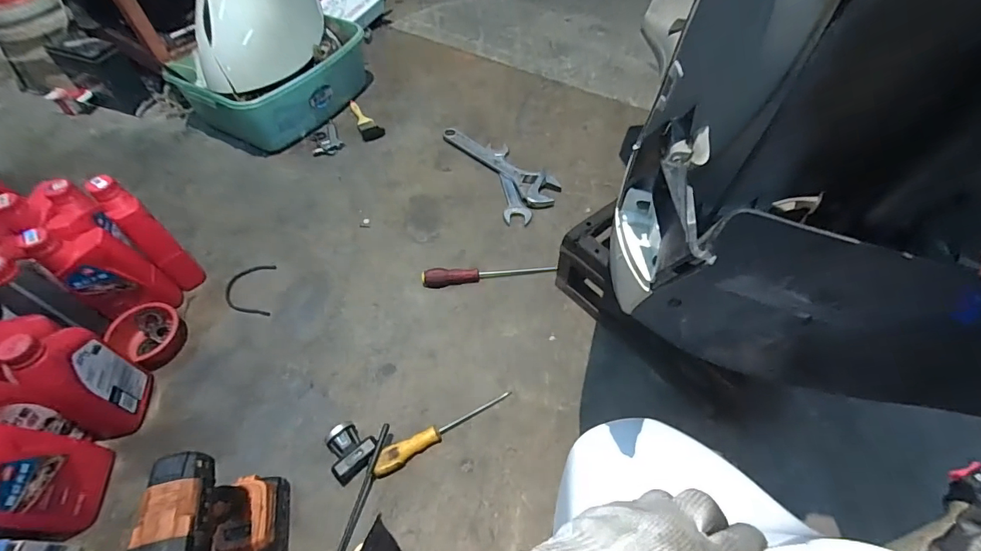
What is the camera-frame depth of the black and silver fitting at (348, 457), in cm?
66.7
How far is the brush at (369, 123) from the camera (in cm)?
121.0
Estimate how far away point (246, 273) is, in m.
0.874
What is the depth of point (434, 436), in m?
0.682
